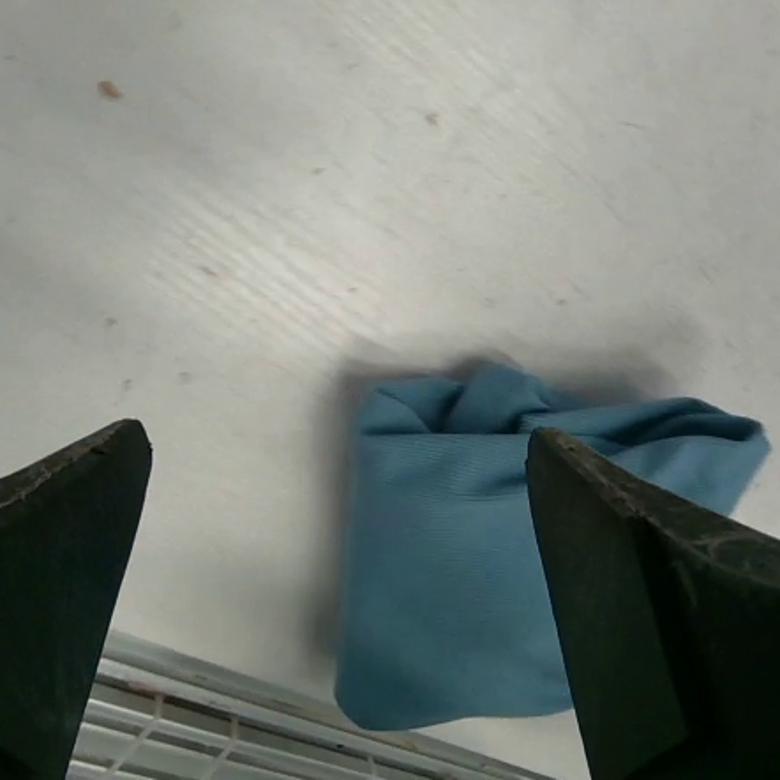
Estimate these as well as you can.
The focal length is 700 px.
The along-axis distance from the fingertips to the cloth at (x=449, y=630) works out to 19 mm.
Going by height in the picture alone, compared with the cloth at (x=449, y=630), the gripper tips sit higher.
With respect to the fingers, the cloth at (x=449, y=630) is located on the right.
